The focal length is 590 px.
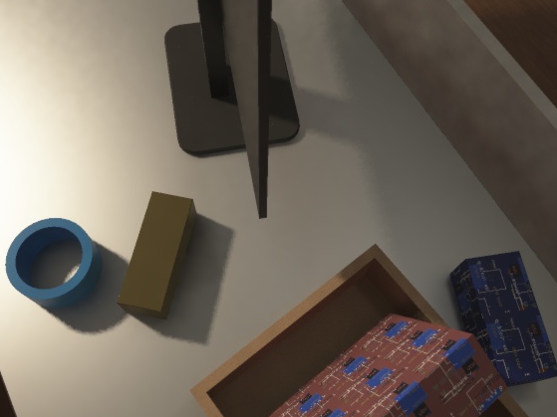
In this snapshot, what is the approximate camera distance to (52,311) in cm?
72.6

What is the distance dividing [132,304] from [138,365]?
7.7cm

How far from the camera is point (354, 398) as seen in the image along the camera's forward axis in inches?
22.61

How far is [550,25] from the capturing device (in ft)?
6.256

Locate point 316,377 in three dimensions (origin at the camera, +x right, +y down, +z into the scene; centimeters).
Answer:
(4.2, 18.9, 67.2)

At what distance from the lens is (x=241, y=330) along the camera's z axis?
72.2cm

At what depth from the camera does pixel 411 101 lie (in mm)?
851

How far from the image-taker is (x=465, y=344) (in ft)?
1.775

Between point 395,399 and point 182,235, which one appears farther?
point 182,235

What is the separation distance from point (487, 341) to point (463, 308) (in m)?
0.064

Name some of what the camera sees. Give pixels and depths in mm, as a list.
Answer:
- monitor (189, 86): 838 mm
- block (157, 256): 705 mm
- box (504, 316): 670 mm

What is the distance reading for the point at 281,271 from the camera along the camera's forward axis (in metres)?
0.751

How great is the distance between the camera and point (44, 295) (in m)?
0.684

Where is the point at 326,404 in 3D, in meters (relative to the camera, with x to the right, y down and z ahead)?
(0.048, 0.195, 0.599)

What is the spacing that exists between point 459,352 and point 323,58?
498 mm

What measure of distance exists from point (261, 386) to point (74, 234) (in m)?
0.285
